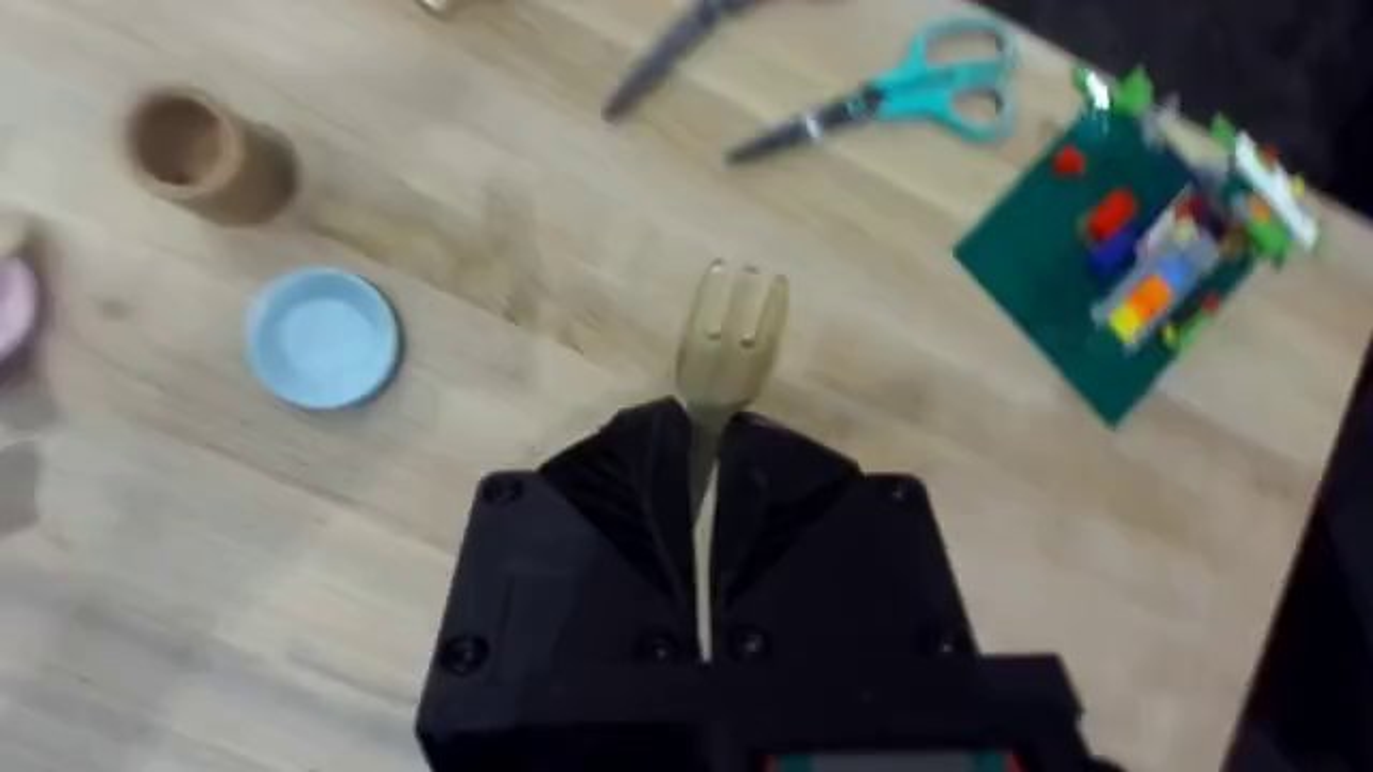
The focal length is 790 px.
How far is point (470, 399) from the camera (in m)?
0.466
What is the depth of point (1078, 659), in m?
0.531
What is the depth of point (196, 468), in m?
0.441
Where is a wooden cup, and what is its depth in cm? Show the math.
Location: (211, 161)
Edge pixels: (184, 207), (231, 113)
Size in pixels = sqrt((231 - 184)^2 + (207 - 113)^2) = 105 px
Actual size ≈ 5.3 cm
Distance = focal length * actual size / size in pixels = 790 * 5.3 / 105 = 39.9 cm
